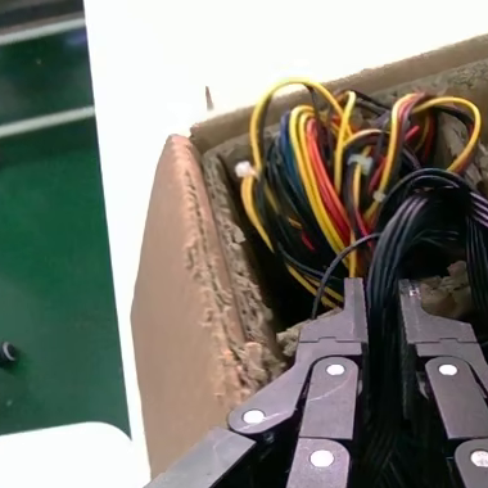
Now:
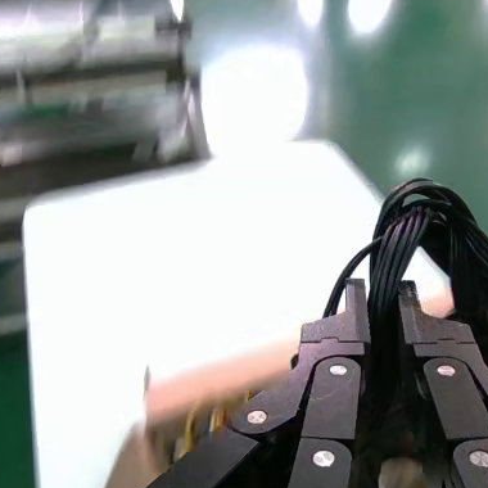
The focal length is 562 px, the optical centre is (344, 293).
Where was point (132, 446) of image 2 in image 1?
[173, 156]
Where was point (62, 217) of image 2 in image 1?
out of view
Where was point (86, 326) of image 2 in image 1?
[158, 76]
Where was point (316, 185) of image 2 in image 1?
out of view
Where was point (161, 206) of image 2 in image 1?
out of view
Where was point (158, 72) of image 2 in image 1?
out of view
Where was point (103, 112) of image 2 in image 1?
out of view
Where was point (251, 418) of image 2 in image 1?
on the gripper
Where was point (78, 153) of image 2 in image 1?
out of view
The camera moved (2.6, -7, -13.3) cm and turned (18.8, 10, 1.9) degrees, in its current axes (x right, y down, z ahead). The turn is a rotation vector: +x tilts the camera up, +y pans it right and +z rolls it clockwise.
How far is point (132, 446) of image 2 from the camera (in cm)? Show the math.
Match in image 1: (173, 156)
Lens distortion: small
With the camera's turn undone = (173, 156) rotated by (-18.8, -10, -1.9) degrees = (62, 348)
Parallax in y = 348 - 446 = -98 px
Pixels from centre = 348 - 293 = 55 px
Depth = (focal length · move down - pixels from centre · move ahead) / parallax = (562 · (-7) - 55 · (-13.3)) / (-98) = (-3934 - (-731.5)) / (-98) = -3202.5 / (-98) = 32.7 cm
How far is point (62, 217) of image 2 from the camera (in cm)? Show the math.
Match in image 1: out of view, so can't triangulate
Depth by eye ≈ 89.6 cm
